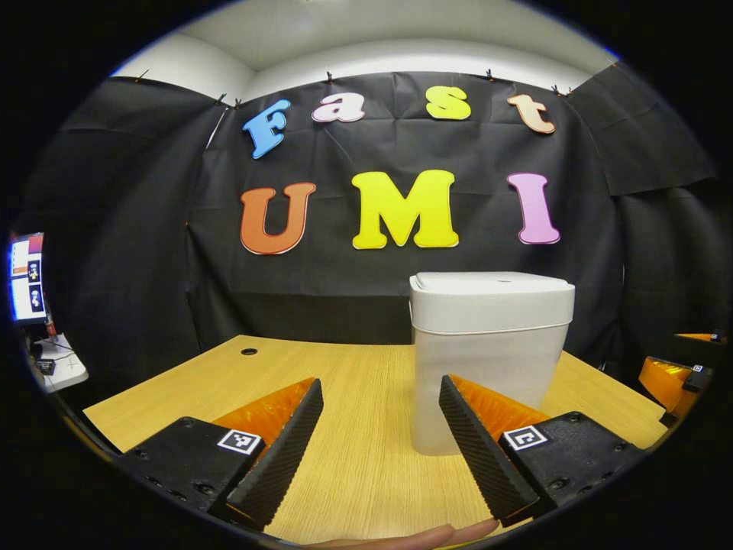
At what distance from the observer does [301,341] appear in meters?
0.784

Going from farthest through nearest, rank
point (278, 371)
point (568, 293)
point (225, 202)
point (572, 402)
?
point (225, 202), point (278, 371), point (572, 402), point (568, 293)

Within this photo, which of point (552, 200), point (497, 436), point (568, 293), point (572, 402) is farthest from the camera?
point (552, 200)

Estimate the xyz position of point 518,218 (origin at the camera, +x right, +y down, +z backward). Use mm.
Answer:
(486, -214, -661)

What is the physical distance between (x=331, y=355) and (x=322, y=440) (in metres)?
0.369

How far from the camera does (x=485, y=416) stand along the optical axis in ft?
0.281

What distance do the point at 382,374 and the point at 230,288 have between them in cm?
63.2

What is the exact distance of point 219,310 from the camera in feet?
2.689

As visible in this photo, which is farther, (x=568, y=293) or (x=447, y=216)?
(x=447, y=216)

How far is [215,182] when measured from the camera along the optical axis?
0.804 metres

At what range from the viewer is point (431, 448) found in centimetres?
25.1

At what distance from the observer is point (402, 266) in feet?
2.457

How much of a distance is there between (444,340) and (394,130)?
2.827 feet

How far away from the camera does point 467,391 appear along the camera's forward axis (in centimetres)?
11.4

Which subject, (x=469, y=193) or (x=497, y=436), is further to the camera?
(x=469, y=193)

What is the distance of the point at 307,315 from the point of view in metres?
0.779

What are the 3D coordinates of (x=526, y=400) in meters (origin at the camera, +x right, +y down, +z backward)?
(0.194, 0.176, -0.215)

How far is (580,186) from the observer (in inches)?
21.90

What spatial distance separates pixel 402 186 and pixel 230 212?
2.128 feet

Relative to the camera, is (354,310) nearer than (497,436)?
No

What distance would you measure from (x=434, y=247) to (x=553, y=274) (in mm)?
427

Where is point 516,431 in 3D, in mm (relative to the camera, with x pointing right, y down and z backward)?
(55, 68, -61)

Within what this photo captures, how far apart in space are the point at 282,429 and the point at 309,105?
1184 mm
